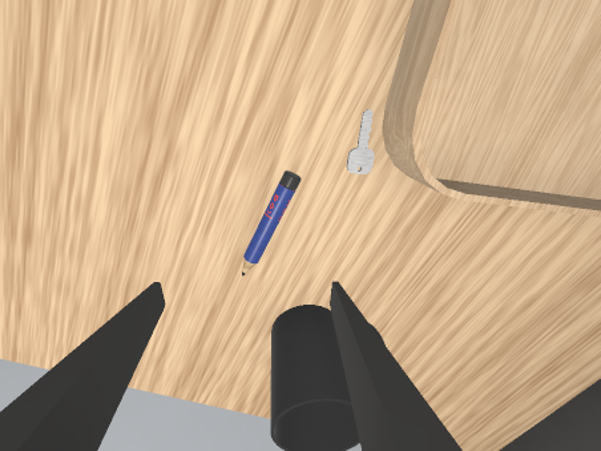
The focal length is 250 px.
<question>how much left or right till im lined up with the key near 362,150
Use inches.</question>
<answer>right 3.4 inches</answer>
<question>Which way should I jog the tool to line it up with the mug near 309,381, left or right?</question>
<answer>right</answer>
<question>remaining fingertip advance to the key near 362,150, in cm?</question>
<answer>9.6 centimeters</answer>
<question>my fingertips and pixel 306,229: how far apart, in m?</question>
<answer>0.109 meters</answer>
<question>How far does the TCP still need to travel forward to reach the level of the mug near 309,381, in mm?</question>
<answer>17 millimeters</answer>
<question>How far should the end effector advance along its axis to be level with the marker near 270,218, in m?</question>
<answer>0.083 meters</answer>
